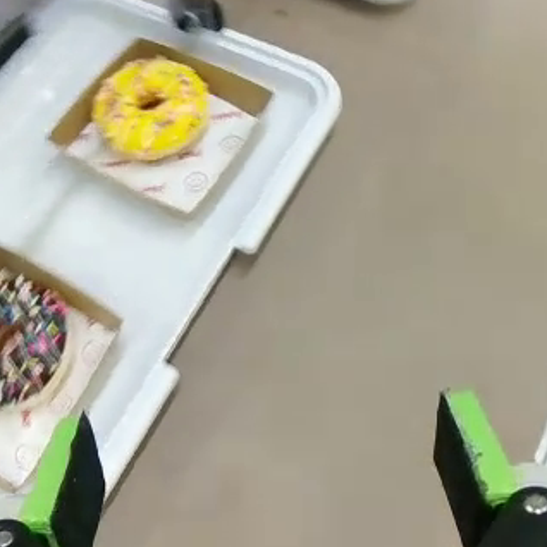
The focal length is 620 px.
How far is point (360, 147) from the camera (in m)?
0.51
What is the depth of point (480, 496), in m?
0.10
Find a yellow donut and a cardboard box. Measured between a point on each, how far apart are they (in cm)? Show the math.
Yellow donut: at (150, 110), depth ≈ 48.6 cm
Cardboard box: at (181, 183), depth ≈ 49.3 cm
Offset across the image ≈ 6.3 cm
Depth offset = 49.3 - 48.6 = 0.7 cm
Distance = √(offset across the image² + depth offset²) = √(6.3² + 0.7²) = 6.3 cm
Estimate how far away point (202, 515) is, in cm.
38.8
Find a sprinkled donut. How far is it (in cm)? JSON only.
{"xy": [9, 331], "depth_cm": 40.5}
